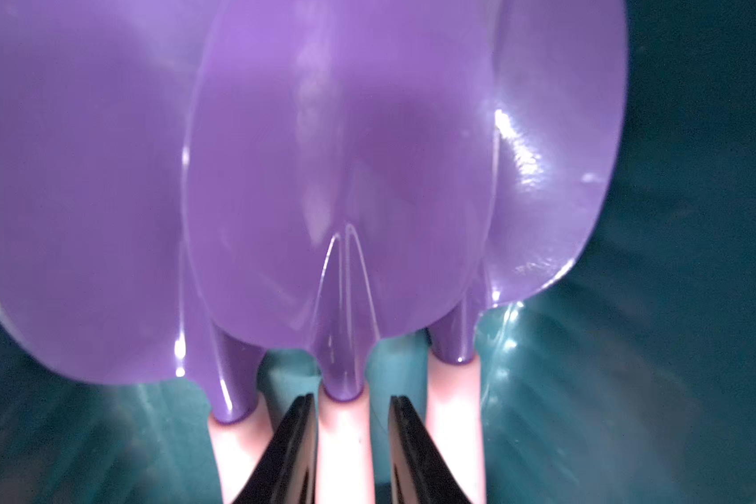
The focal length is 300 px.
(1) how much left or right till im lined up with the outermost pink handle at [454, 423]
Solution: Right: 1.2 in
